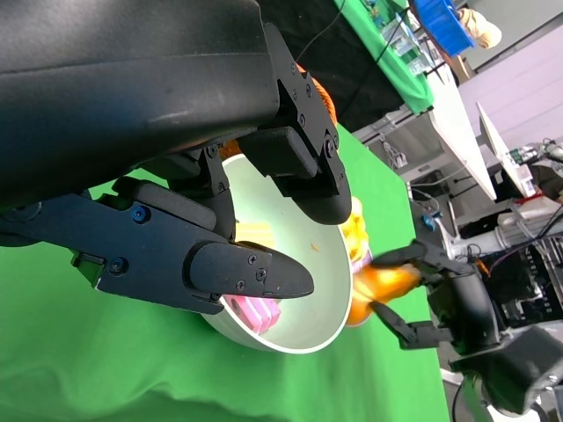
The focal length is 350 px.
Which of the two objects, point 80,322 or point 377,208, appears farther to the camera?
point 377,208

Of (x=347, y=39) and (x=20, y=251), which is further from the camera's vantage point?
(x=347, y=39)

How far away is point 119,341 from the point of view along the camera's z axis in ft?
0.955

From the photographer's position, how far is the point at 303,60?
1.026 meters

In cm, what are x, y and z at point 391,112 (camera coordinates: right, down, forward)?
(35.5, -34.1, 117.3)

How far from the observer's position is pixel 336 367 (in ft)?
1.525

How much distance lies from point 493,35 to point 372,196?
0.800 m

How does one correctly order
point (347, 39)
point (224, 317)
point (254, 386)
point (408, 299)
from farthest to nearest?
point (347, 39) > point (408, 299) > point (254, 386) > point (224, 317)

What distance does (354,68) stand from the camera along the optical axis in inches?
40.90

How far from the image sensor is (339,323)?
0.348 m

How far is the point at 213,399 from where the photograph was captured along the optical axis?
1.081 ft

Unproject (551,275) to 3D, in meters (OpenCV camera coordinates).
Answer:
(1.992, 0.482, 2.574)

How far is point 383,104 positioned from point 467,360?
3.099ft

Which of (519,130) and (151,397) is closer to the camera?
(151,397)

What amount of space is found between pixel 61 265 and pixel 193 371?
15.2 cm

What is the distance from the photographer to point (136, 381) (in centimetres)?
28.9

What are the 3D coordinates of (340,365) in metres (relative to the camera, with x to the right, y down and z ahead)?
(0.073, 0.211, 0.472)

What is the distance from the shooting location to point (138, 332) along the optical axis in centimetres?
30.5

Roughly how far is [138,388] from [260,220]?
8.51 inches

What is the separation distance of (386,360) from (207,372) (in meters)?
0.330

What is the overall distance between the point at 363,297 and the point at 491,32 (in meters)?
1.107

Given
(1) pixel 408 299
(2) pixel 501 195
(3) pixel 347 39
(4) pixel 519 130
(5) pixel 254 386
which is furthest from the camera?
(4) pixel 519 130

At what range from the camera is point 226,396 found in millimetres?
340
